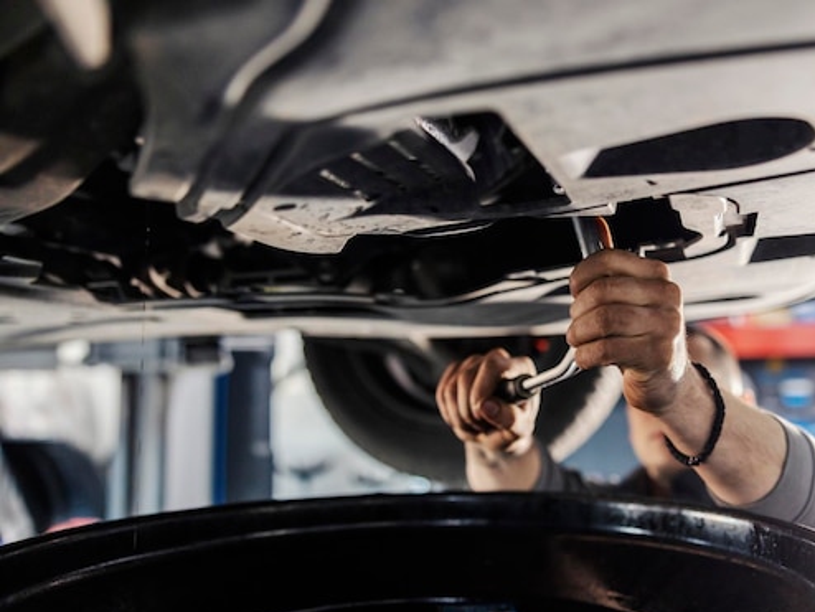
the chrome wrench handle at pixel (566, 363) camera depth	899 mm
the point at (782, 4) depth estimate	570 mm
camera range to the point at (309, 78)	598 mm
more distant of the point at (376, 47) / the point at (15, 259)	the point at (15, 259)
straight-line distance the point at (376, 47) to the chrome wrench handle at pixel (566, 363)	369 mm
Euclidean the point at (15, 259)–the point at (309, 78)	449 mm
